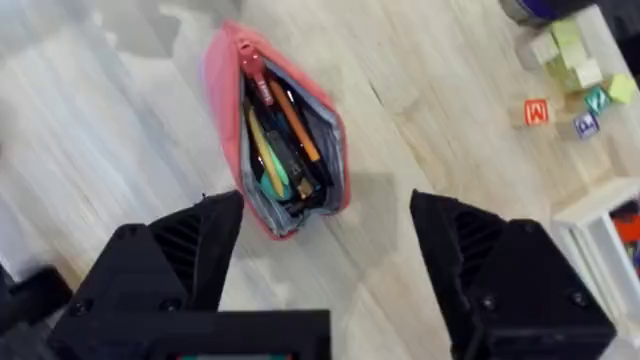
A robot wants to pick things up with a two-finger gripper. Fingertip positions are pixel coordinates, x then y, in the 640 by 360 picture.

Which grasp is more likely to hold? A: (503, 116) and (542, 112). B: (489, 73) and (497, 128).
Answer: A

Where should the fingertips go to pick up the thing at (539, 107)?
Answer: [[522, 94], [523, 134]]

